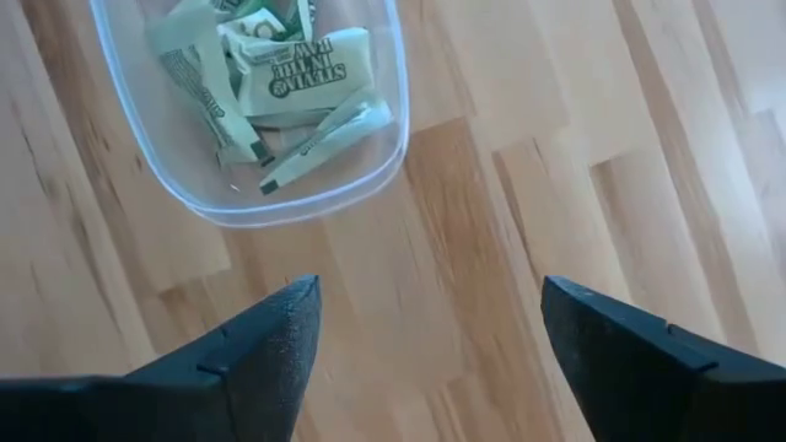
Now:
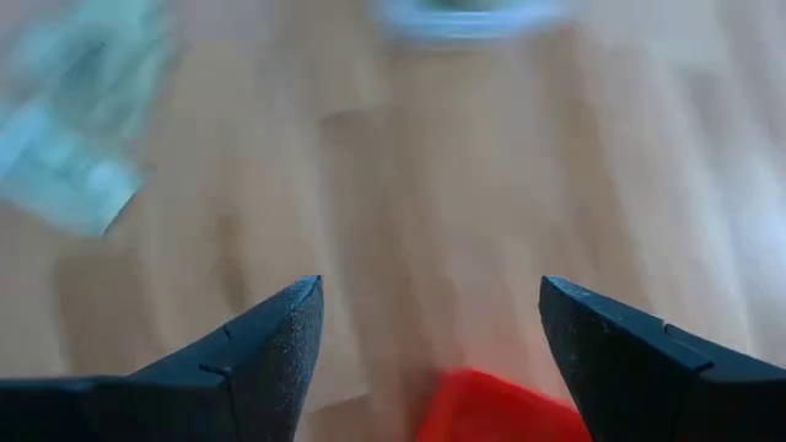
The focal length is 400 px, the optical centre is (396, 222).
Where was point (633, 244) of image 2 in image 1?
[536, 380]
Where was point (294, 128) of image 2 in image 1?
[118, 311]
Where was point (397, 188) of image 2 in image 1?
hidden
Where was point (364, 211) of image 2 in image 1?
hidden
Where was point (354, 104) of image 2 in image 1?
[188, 271]
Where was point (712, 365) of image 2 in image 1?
on the gripper
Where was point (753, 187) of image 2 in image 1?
[672, 290]
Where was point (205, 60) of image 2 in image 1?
out of view
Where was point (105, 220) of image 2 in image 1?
out of view
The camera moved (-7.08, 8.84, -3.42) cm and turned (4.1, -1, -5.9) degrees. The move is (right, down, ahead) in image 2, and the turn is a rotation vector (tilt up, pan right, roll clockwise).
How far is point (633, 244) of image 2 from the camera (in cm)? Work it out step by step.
Same point in image 1: (536, 380)
Lens distortion: small
Without the rotation = (536, 380) rotated by (-4.1, 1, 5.9) degrees = (529, 430)
Shift in y = 430 - 244 = 186 px
Pixels from centre = 430 - 222 = 208 px
Depth = (focal length * move down - pixels from centre * move ahead) / shift = (400 * 8.84 - 208 * (-3.42)) / 186 = (3536 - (-711.36)) / 186 = 4247.36 / 186 = 22.8 cm
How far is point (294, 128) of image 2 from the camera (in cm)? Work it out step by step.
Same point in image 1: (118, 311)
Lens distortion: small
Without the rotation = (118, 311) rotated by (-4.1, 1, 5.9) degrees = (115, 311)
Shift in y = 311 - 128 = 183 px
Pixels from centre = 311 - 222 = 89 px
Depth = (focal length * move down - pixels from centre * move ahead) / shift = (400 * 8.84 - 89 * (-3.42)) / 183 = (3536 - (-304.38)) / 183 = 3840.38 / 183 = 21.0 cm
